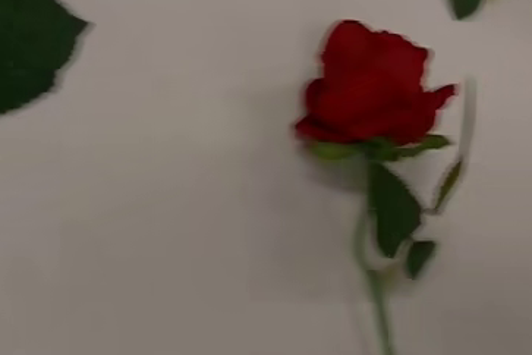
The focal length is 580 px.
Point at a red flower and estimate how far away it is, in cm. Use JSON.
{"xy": [362, 82], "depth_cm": 31.5}
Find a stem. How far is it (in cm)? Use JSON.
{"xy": [375, 283], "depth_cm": 35.2}
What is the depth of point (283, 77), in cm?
36.2
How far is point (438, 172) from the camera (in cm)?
39.9
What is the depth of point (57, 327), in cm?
26.8
